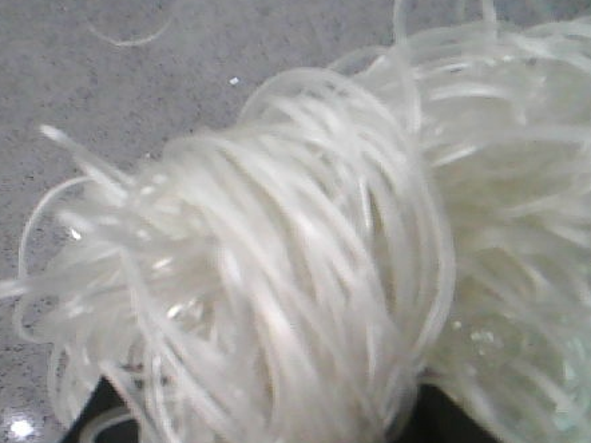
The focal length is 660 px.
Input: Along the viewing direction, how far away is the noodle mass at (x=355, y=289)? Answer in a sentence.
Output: The noodle mass at (x=355, y=289) lies at roughly 8.9 centimetres from the camera.
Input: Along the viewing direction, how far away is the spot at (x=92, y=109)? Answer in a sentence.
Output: The spot at (x=92, y=109) lies at roughly 55.4 centimetres from the camera.
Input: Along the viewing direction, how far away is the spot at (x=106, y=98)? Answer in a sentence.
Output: The spot at (x=106, y=98) lies at roughly 55.6 centimetres from the camera.
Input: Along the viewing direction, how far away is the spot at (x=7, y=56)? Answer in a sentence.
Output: The spot at (x=7, y=56) lies at roughly 67.5 centimetres from the camera.
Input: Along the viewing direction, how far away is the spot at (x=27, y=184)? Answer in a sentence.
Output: The spot at (x=27, y=184) lies at roughly 52.1 centimetres from the camera.
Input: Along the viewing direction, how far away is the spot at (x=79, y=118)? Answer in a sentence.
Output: The spot at (x=79, y=118) lies at roughly 55.2 centimetres from the camera.
